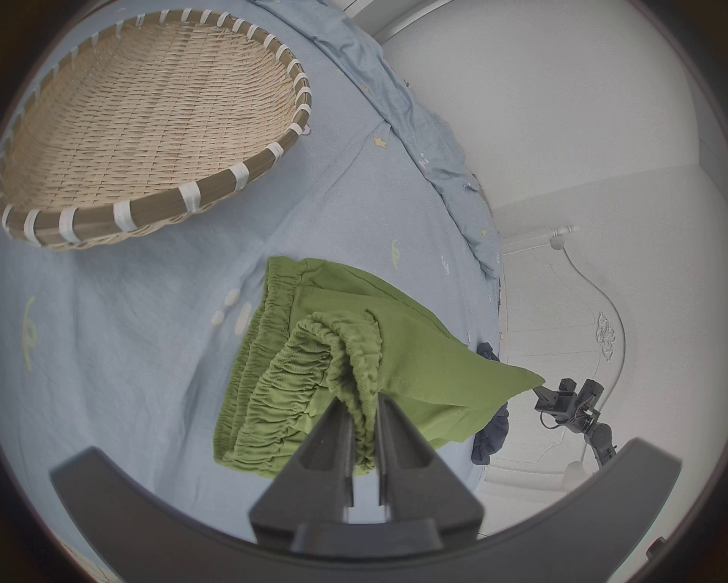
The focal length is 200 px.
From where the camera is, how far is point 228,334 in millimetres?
130

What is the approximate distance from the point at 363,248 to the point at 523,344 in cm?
102.5

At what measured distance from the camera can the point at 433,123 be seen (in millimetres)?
488

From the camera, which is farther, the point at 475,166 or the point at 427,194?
the point at 475,166

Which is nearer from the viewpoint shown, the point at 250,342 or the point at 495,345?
the point at 250,342

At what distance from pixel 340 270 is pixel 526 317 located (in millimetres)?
1112

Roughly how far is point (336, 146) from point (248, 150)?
15.7cm

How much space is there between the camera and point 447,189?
19.92 inches

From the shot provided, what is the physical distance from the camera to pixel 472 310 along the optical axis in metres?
0.571

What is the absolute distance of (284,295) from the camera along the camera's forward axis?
149 millimetres

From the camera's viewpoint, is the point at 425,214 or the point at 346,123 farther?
the point at 425,214

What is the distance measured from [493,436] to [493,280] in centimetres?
73.0

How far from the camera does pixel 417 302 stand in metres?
0.319

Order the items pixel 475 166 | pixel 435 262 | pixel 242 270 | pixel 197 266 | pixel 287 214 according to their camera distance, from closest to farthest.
pixel 197 266, pixel 242 270, pixel 287 214, pixel 435 262, pixel 475 166

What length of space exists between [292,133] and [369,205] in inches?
7.35

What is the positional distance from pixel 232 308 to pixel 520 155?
1.833m

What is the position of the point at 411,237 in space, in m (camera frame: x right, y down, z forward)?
(0.087, -0.100, 0.350)

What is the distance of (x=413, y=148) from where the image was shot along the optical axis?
0.422m

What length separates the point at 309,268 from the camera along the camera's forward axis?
0.167 meters

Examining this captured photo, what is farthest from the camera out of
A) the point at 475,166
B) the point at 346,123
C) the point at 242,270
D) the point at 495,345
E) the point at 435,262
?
the point at 475,166

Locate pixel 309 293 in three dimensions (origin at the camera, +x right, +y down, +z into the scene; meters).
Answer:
(-0.046, 0.001, 0.164)

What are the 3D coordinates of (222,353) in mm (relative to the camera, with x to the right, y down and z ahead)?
(-106, 47, 124)

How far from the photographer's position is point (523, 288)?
0.936 m
